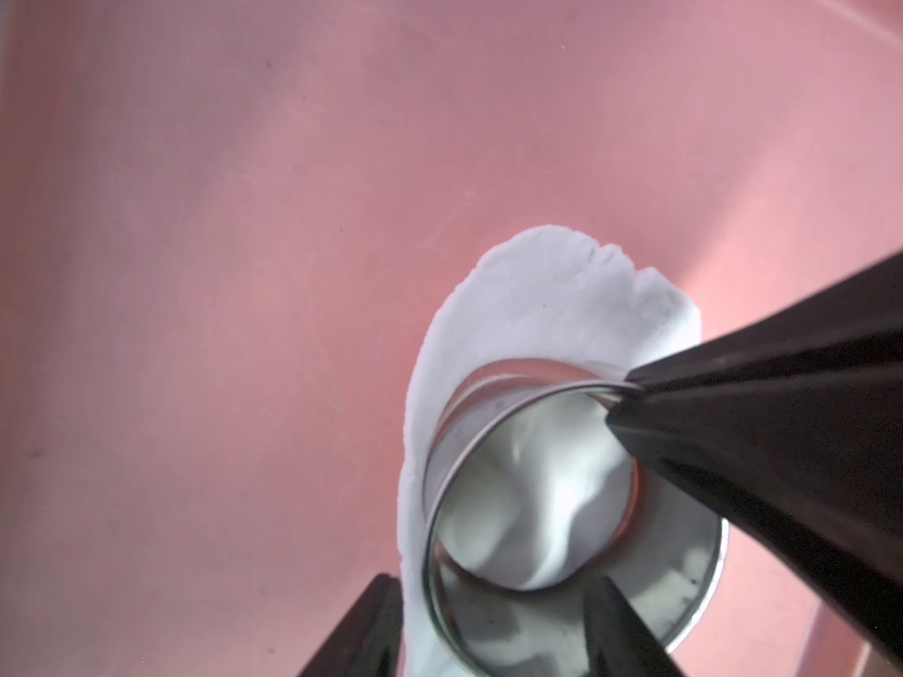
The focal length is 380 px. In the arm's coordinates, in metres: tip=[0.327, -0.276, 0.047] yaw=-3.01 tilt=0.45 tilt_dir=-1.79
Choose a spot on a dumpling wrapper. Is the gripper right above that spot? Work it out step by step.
Dumpling wrapper: pixel (537, 504)
Spot straight below the gripper: (469, 489)
Error right in the picture ≈ 0.019 m
Error up in the picture ≈ 0.001 m
Picture right, in the arm's axes = (cos(yaw), sin(yaw)) = (cos(-3.01), sin(-3.01)) = (-0.991, -0.131)
Picture up, in the arm's axes = (-sin(yaw), cos(yaw)) = (0.131, -0.991)
Move = error right * picture right + error up * picture up = 0.019 * (-0.991, -0.131) + 0.001 * (0.131, -0.991) = (-0.019, -0.003) m
New position = tip + move = (0.327, -0.276) + (-0.019, -0.003) = (0.308, -0.279) m
Length of the move = sqrt((-0.019)^2 + (-0.003)^2) = 0.019 m
Lined up (within 0.02 m)? 0.019 < 0.02, so yes
